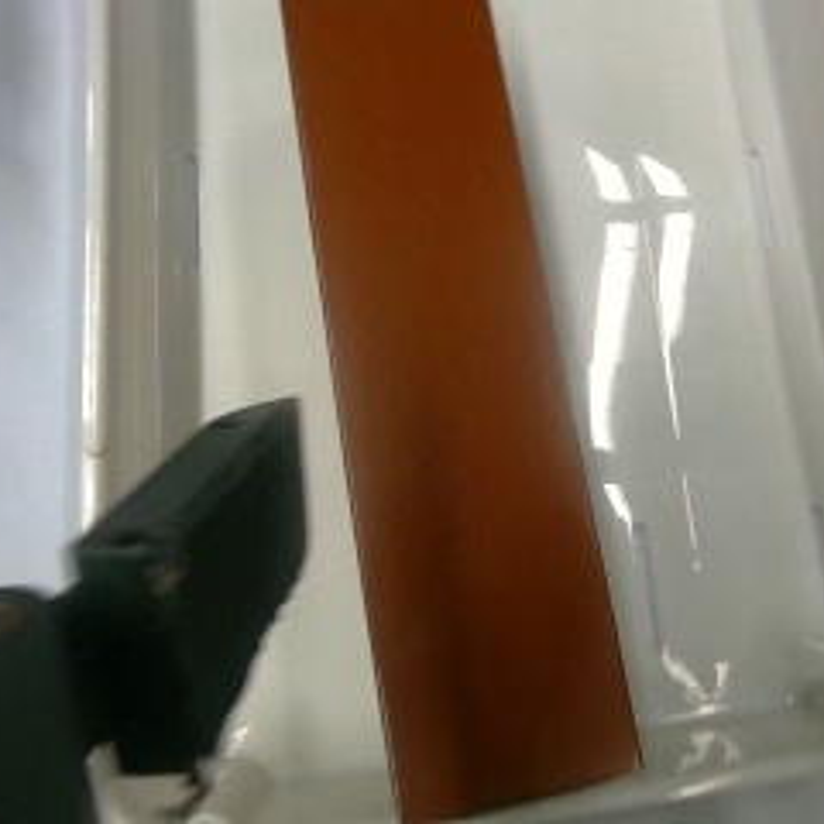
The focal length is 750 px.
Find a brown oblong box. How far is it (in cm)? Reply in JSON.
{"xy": [496, 643], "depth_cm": 14.5}
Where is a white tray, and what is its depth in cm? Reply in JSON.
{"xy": [688, 104], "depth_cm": 24.1}
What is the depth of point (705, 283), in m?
0.230
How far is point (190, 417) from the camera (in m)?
0.198
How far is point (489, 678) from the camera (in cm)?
14.4
